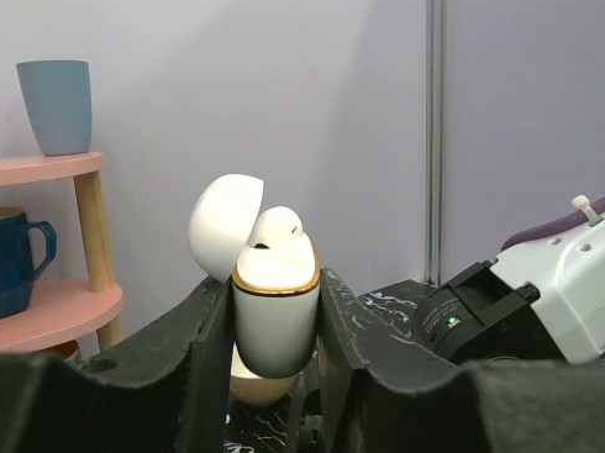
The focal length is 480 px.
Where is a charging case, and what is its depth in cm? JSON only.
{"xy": [274, 279], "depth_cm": 11.4}
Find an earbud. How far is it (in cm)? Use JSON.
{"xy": [277, 226], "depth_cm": 12.4}
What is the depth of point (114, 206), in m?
0.717
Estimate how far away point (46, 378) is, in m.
0.034
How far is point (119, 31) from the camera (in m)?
0.677
